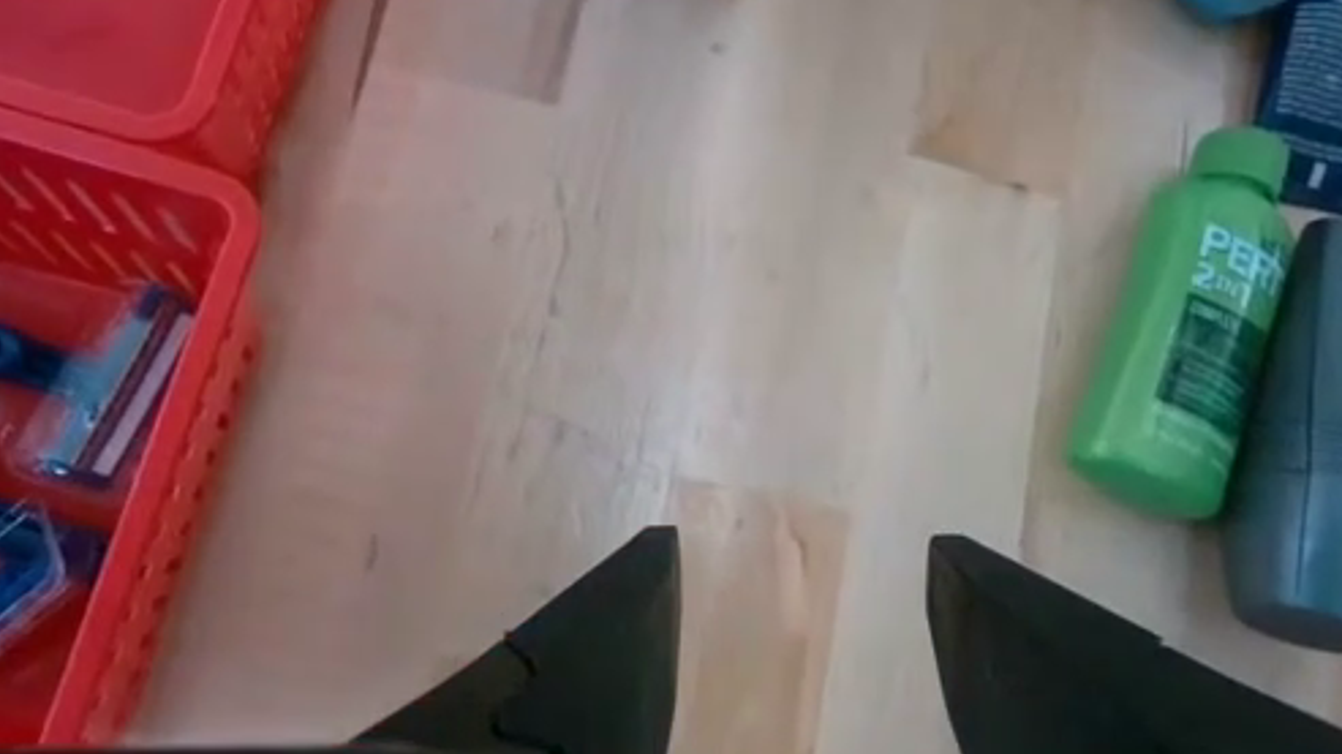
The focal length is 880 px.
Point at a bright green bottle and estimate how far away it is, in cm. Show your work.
Pixel: (1158, 428)
Opposite edges: (1123, 296), (1263, 338)
Apparent span = √((1263 − 1123)² + (338 − 296)²) = 146 px
True span ≈ 3.3 cm
Depth = focal length × true span ÷ apparent span = 880 × 3.3 ÷ 146 = 19.9 cm
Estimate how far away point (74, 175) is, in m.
0.139
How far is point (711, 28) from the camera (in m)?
0.220
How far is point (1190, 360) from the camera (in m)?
0.201
